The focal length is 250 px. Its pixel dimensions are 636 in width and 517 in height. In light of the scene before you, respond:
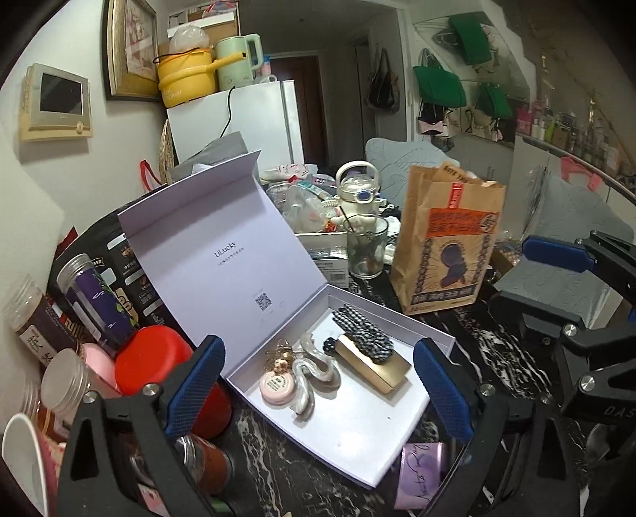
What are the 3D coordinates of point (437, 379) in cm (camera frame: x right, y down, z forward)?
(4.9, 4.5, 8.4)

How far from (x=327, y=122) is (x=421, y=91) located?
2.275 meters

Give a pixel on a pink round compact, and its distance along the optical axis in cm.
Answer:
(276, 388), 29.5 cm

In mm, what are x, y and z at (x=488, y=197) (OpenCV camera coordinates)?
(239, -101, 268)

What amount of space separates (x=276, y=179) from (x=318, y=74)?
10.859 ft

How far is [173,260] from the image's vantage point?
0.898 feet

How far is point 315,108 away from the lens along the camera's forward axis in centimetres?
317.1

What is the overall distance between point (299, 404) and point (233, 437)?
0.112m

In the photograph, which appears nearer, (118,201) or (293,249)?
(293,249)

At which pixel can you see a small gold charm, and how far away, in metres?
(278, 352), 0.320 metres

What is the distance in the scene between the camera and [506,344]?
31.4cm

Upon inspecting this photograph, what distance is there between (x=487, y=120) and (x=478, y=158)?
0.459m

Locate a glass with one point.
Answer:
(366, 248)

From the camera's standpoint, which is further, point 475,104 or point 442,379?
point 475,104

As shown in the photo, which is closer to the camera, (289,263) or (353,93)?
(289,263)

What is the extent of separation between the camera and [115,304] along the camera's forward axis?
20.7 centimetres

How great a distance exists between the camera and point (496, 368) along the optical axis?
0.286 meters

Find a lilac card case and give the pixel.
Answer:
[421,473]

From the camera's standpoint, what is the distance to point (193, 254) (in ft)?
0.954

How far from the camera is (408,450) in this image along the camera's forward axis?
215mm

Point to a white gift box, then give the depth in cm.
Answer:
(358,449), 23.6 cm

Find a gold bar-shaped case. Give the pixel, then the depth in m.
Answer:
(378,368), 0.285 m

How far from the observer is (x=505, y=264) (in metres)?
1.225
